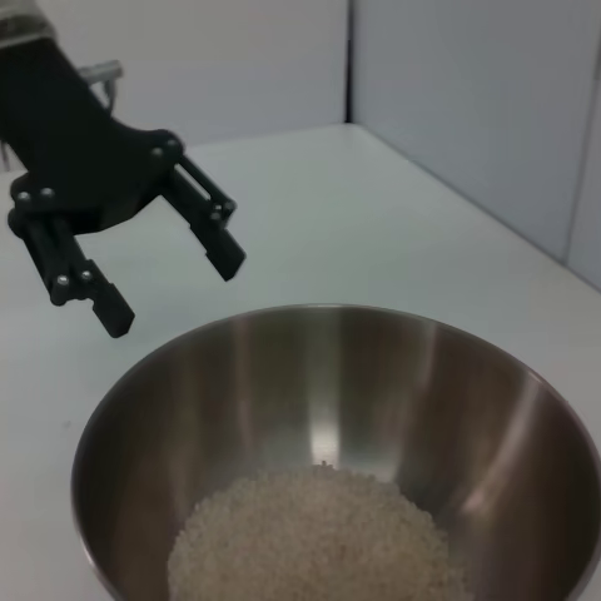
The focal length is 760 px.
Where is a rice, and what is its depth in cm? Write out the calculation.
Location: (317, 532)
Endpoints: (179, 532), (443, 532)
Size in the image = 443 − 179 = 264 px
True size ≈ 13.2 cm
Depth = focal length × true size ÷ size in the image = 760 × 13.2 ÷ 264 = 38.0 cm
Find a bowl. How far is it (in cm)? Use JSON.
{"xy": [498, 412], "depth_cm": 36.9}
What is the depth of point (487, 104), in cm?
67.5
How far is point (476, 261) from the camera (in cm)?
63.4
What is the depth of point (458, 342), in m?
0.38
